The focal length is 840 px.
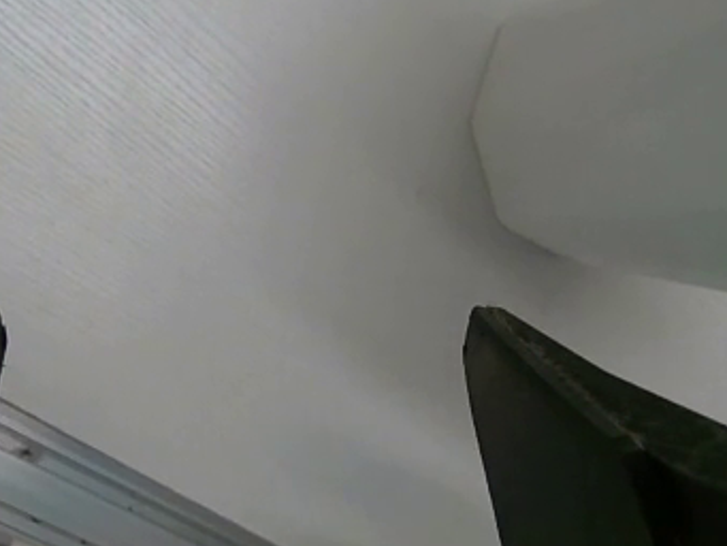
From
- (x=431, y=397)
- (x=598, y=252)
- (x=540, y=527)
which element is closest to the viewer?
(x=540, y=527)

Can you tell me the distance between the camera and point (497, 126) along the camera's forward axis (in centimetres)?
47.1

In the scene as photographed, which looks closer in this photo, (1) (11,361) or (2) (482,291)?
(1) (11,361)

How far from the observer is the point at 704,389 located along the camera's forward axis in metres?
0.626

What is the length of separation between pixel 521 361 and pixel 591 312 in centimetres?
44.8

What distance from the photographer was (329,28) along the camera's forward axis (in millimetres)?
427

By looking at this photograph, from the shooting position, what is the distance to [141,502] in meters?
0.387

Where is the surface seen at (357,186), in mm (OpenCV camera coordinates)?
(-4, -46, 443)

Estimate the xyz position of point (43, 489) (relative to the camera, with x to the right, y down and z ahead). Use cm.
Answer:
(-14.1, 9.6, 36.0)

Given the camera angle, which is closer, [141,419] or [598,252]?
[141,419]

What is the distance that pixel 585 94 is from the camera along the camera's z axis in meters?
0.417

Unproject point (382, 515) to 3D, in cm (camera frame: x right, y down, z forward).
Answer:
(0.9, 13.1, 46.8)

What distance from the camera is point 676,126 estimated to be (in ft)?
1.211

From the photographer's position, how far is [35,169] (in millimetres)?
347

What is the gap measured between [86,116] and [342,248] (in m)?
0.150

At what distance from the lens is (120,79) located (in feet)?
1.200

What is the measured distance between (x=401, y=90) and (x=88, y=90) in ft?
0.571

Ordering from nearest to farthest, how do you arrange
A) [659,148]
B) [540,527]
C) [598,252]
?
[540,527]
[659,148]
[598,252]

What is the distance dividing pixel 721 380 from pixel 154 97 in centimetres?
46.4

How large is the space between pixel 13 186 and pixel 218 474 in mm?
169

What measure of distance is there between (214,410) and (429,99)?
20.6 cm

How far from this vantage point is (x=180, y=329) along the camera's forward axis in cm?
39.1

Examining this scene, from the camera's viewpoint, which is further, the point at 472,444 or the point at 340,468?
the point at 472,444
